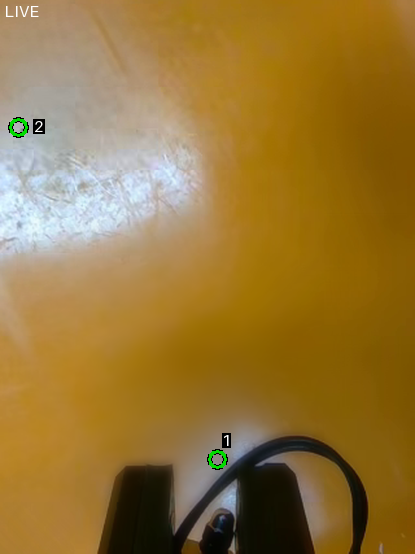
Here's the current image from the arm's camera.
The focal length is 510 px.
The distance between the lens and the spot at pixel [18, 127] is 0.131 m.
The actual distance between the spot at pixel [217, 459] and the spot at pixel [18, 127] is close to 0.109 m.
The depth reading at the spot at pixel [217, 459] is 0.153 m.
